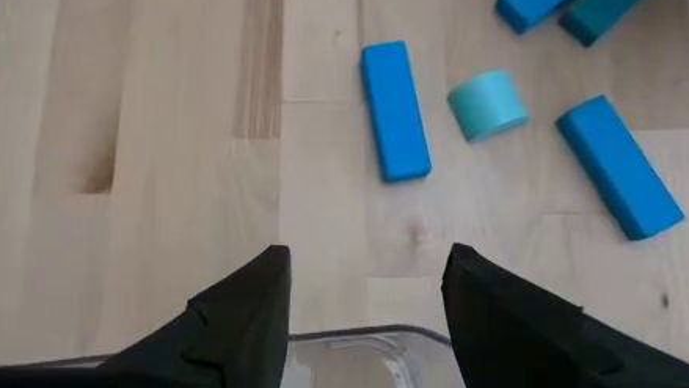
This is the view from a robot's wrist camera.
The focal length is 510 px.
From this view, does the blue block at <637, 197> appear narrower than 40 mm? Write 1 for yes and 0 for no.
1
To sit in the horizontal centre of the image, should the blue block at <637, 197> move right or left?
left
